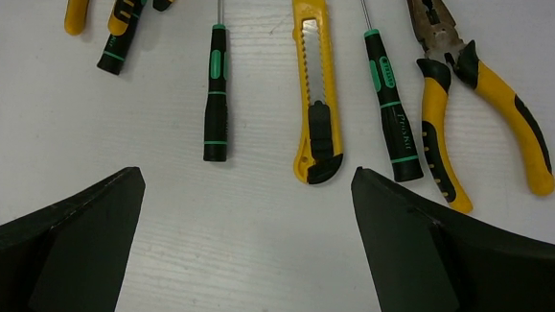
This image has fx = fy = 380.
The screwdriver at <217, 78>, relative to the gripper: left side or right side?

left

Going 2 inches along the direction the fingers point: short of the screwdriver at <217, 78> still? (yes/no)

yes

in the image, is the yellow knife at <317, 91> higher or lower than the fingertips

higher

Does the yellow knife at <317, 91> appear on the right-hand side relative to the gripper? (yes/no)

yes

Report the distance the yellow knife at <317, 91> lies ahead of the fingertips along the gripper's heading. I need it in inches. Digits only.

3.9

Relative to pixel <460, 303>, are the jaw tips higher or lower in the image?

higher

